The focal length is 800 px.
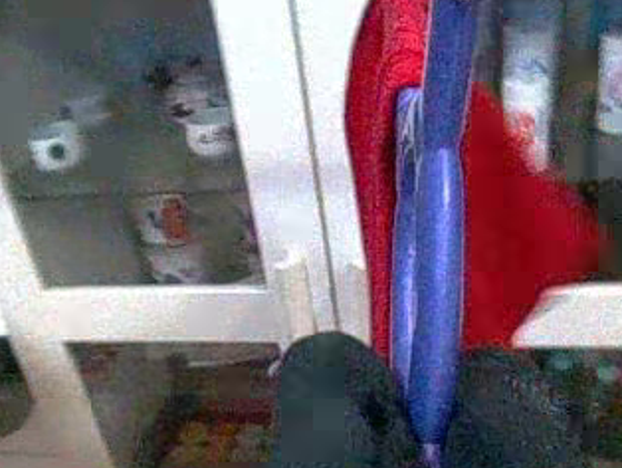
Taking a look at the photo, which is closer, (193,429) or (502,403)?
(502,403)

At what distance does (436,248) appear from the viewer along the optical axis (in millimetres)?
81

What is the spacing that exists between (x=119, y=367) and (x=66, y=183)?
11.10 inches

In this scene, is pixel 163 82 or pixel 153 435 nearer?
pixel 163 82

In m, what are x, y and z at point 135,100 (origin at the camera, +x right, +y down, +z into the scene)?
(-0.170, -0.129, 0.802)

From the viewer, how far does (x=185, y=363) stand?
1161mm

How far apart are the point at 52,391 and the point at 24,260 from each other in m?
0.185

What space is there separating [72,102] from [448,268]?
0.783 m

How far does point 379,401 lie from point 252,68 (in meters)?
0.596

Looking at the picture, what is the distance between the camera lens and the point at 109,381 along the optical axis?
0.999 m

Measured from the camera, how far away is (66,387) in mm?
936

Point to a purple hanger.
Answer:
[442, 207]

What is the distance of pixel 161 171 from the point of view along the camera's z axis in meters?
0.837

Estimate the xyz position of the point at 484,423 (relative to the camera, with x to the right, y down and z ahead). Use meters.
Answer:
(0.016, 0.018, 0.073)

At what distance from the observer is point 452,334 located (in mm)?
81

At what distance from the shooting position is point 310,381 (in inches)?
3.09

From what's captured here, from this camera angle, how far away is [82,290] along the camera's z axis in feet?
2.830
